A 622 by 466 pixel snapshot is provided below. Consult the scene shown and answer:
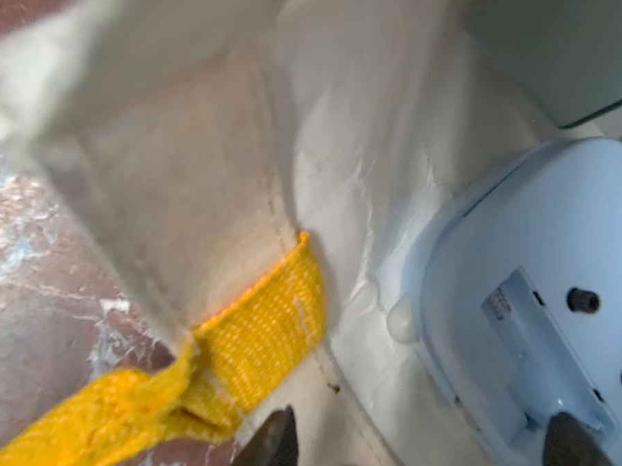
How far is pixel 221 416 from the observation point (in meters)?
0.131

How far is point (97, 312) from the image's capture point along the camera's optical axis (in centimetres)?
14.9

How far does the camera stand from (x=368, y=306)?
0.495 ft

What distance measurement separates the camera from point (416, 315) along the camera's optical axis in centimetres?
14.5

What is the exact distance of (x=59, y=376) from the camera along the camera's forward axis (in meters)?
0.149

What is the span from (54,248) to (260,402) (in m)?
0.069

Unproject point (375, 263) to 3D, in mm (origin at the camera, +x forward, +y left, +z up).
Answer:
(149, -21, -9)

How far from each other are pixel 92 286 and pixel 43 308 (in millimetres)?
12

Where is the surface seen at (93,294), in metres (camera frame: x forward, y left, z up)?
(0.149, 0.058, -0.014)

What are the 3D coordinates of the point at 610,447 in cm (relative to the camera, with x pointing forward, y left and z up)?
(12.8, -8.7, -5.9)

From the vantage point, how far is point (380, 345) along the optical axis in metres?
0.151

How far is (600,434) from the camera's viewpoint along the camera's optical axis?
130 millimetres

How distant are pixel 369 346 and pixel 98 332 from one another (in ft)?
0.250

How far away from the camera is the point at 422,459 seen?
154mm

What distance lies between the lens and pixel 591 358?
0.414 ft
